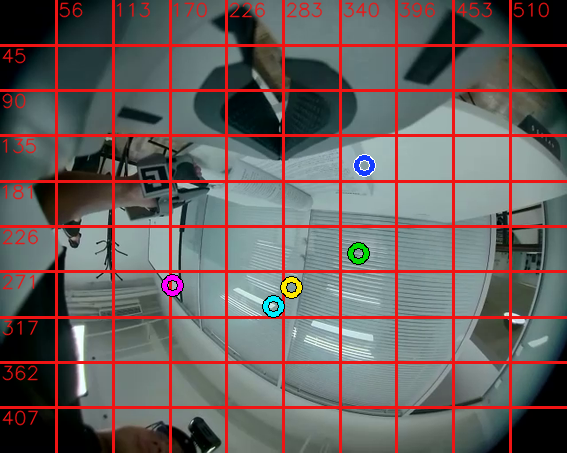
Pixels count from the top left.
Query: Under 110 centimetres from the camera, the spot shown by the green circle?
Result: Yes.
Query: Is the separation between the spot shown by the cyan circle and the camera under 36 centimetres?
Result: No.
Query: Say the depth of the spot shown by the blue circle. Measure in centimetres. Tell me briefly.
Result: I'd say 18.6 centimetres.
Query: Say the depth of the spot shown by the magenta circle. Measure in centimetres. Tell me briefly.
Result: The spot shown by the magenta circle sits about 88.1 centimetres away.
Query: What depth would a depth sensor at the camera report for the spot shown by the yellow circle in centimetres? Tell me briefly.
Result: Close to 75.9 centimetres.
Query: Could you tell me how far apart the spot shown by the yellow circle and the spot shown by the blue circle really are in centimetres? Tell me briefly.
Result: roughly 74.5 centimetres
